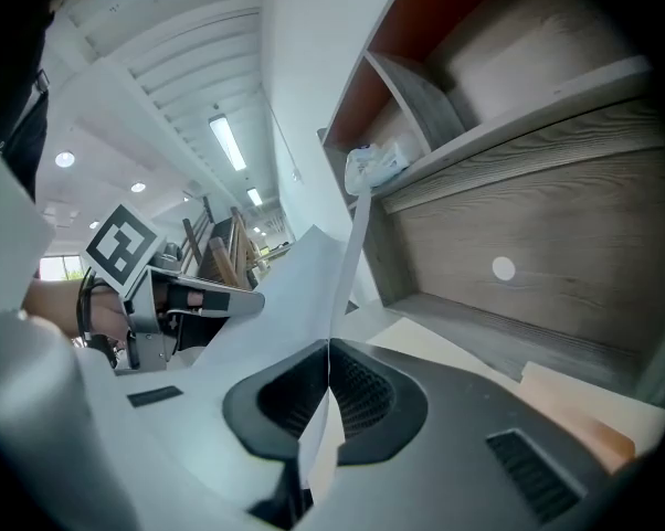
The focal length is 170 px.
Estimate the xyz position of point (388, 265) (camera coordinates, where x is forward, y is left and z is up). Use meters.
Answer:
(0.520, -0.179, -0.001)

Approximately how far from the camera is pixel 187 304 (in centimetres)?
13.4

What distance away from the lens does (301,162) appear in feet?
3.938

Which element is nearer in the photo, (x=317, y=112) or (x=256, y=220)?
(x=317, y=112)

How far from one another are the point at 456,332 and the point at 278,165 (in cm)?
277.1

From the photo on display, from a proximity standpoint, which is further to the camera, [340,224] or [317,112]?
[340,224]

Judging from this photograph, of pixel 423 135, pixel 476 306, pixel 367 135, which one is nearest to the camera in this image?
pixel 423 135

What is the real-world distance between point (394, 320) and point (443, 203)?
32.3 centimetres

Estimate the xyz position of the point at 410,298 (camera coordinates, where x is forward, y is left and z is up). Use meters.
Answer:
(0.512, -0.254, -0.109)

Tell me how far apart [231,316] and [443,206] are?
0.445 m

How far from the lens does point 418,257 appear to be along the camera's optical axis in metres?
0.476

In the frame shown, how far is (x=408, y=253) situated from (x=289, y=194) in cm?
227.7

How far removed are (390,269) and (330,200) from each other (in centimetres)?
64.8

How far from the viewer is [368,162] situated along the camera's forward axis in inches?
11.59

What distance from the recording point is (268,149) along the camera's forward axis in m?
2.453

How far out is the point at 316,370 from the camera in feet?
0.301

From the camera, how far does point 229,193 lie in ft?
10.673

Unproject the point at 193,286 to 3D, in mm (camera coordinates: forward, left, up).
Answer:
(136, 138, -22)

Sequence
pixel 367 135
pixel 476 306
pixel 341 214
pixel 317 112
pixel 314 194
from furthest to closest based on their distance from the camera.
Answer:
1. pixel 314 194
2. pixel 341 214
3. pixel 317 112
4. pixel 367 135
5. pixel 476 306

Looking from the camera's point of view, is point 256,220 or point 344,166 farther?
point 256,220

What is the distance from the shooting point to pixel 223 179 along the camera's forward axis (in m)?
2.756

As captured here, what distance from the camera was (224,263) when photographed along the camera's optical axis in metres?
2.096

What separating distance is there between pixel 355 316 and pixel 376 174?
43.8cm
